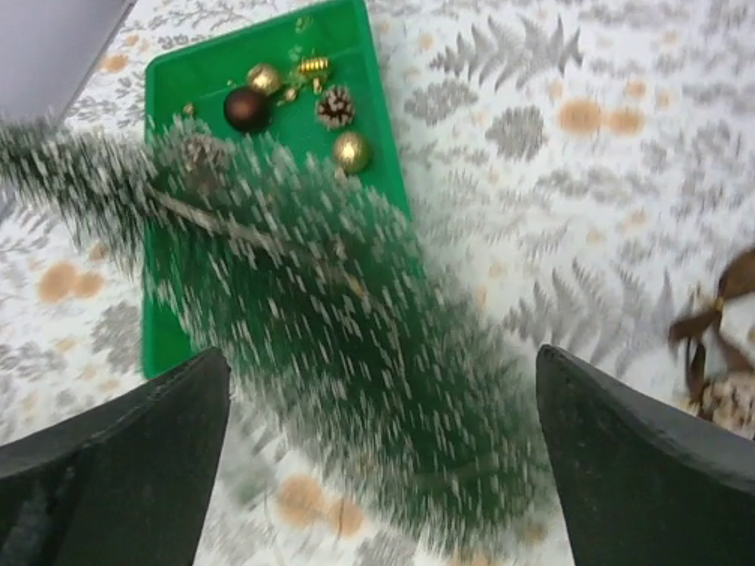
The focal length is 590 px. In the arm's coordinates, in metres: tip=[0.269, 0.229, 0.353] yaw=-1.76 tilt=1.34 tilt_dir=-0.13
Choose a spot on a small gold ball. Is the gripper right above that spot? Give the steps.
Small gold ball: pixel (351, 150)
Spot straight below the gripper: (434, 432)
Gap right in the picture ≈ -0.104 m
Gap up in the picture ≈ 0.317 m
Picture right, in the arm's axes = (cos(yaw), sin(yaw)) = (cos(-1.76), sin(-1.76)) = (-0.188, -0.982)
Picture up, in the arm's axes = (-sin(yaw), cos(yaw)) = (0.982, -0.188)
Move = gap right · picture right + gap up · picture up = -0.104 · (-0.188, -0.982) + 0.317 · (0.982, -0.188) = (0.331, 0.043) m
Goal = tip + move = (0.269, 0.229) + (0.331, 0.043) = (0.600, 0.272) m
Length of the move = √(0.331² + 0.043²) = 0.334 m
Lined up (within 0.02 m)? 0.334 ≥ 0.02, so no
